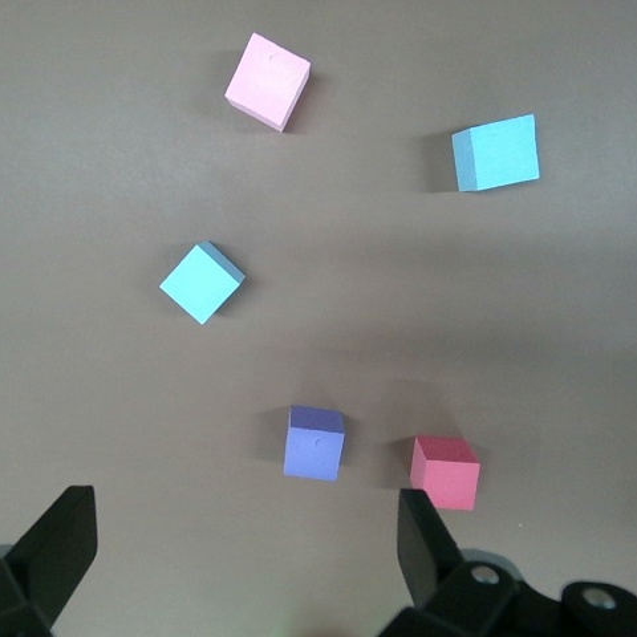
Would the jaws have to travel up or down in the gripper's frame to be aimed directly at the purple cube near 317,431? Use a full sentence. To aim directly at the purple cube near 317,431, the end effector must shift, in its own frame, down.
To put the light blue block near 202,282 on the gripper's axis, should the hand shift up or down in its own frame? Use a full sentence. For pointing at the light blue block near 202,282, the required vertical shift in the gripper frame is up.
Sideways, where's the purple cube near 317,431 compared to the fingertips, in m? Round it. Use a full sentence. The left/right displacement of the purple cube near 317,431 relative to the tool tip is 0.05 m right.
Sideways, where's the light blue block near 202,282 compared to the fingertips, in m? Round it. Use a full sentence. The left/right displacement of the light blue block near 202,282 relative to the tool tip is 0.07 m left.
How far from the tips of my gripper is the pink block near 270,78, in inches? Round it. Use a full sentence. The separation between the fingertips and the pink block near 270,78 measures 17 in.
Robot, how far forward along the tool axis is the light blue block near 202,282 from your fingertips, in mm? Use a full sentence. The fingertips would draw level with the light blue block near 202,282 after a forward move of 373 mm.
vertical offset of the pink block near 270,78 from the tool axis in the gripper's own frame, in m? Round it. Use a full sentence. The TCP, moving up or down in the gripper's frame to center on the pink block near 270,78, needs to go 0.26 m up.
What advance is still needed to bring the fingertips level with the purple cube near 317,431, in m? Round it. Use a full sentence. The forward offset of the purple cube near 317,431 from the gripper's fingertips along the gripper's axis is 0.40 m.
